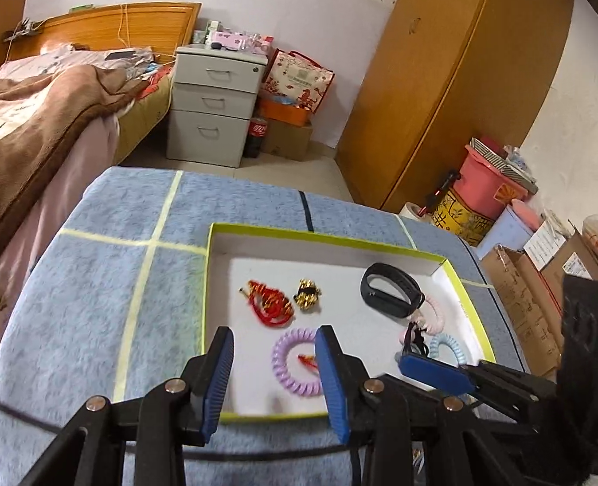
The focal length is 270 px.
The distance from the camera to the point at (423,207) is 1125 millimeters.
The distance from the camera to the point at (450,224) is 1020 millimeters.
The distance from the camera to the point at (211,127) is 1152 millimeters.
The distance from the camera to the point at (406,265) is 298 millimeters.
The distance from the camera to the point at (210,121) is 1129 millimeters.
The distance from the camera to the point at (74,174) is 402 millimeters.
